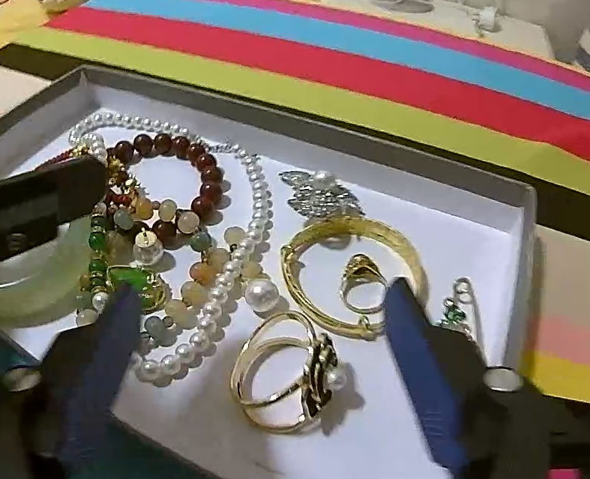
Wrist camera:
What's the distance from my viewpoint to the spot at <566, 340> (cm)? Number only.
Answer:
18.6
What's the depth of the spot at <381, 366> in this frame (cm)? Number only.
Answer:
17.6
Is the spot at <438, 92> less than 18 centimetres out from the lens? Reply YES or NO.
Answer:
NO.
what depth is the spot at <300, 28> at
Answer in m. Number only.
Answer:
0.413
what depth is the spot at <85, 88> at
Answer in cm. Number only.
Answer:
28.4
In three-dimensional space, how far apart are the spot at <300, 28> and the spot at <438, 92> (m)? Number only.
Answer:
0.159
